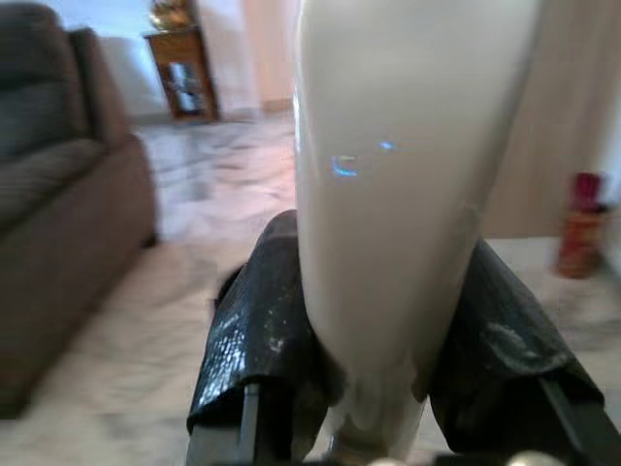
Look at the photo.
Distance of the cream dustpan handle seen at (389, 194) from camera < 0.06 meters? Nope
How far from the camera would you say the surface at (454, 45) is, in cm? 6 centimeters
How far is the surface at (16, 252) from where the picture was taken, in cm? 94 centimeters
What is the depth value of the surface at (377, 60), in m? 0.06 meters
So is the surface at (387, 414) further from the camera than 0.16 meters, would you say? Nope
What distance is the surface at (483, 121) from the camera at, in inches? 3 inches
